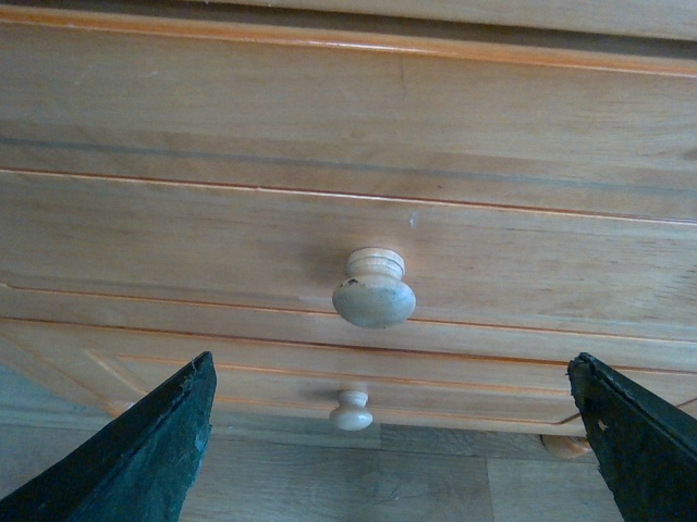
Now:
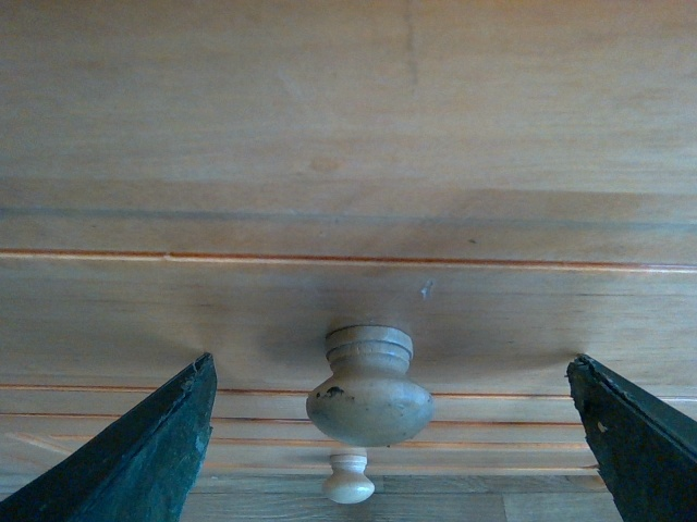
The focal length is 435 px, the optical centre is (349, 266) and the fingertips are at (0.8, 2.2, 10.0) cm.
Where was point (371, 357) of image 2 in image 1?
[376, 266]
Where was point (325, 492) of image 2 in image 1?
[332, 419]
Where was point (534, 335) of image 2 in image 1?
[485, 262]
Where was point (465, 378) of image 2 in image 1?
[442, 303]
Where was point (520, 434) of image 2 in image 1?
[491, 372]
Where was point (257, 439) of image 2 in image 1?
[282, 369]
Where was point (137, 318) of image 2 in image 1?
[228, 234]
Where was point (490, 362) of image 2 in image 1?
[458, 287]
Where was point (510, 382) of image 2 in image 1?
[475, 308]
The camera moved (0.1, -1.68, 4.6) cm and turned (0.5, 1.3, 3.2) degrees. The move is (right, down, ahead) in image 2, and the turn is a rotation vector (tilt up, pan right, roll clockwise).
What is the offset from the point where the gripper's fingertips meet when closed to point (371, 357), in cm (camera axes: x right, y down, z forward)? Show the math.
Same point in image 1: (376, 266)
Lens distortion: small
With the camera's turn undone = (376, 266) rotated by (-0.5, -1.3, -3.2) degrees = (366, 269)
Disparity in y = 269 − 357 = -88 px
Pixels from centre = 269 − 266 = 3 px
Depth = (focal length × move down − pixels from centre × move ahead) / disparity = (435 × (-1.68) − 3 × 4.6) / (-88) = (-730.8 − 13.8) / (-88) = -744.6 / (-88) = 8.5 cm
Right of the camera = (x − centre x) × depth / focal length = (371 − 349) × 8.5 / 435 = 0.4 cm
Down from the camera = (y − centre y) × depth / focal length = (357 − 266) × 8.5 / 435 = 1.8 cm
From the fingertips = (right, down, depth) − fingertips = (0.4, 1.8, 8.5) − (0.8, 2.2, 10.0) = (-0.4, -0.4, -1.5) cm
Is that point where the fingertips would close? maybe
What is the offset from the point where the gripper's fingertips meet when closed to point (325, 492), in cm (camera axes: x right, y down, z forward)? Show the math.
Same point in image 1: (332, 419)
Lens distortion: small
With the camera's turn undone = (332, 419) rotated by (-0.5, -1.3, -3.2) degrees = (331, 424)
Disparity in y = 424 − 492 = -68 px
Pixels from centre = 424 − 266 = 158 px
Depth = (focal length × move down − pixels from centre × move ahead) / disparity = (435 × (-1.68) − 158 × 4.6) / (-68) = (-730.8 − 726.8) / (-68) = -1457.6 / (-68) = 21.4 cm
Right of the camera = (x − centre x) × depth / focal length = (325 − 349) × 21.4 / 435 = -1.2 cm
Down from the camera = (y − centre y) × depth / focal length = (492 − 266) × 21.4 / 435 = 11.1 cm
From the fingertips = (right, down, depth) − fingertips = (-1.2, 11.1, 21.4) − (0.8, 2.2, 10.0) = (-2.0, 8.9, 11.4) cm
Is that point where the fingertips would close? no
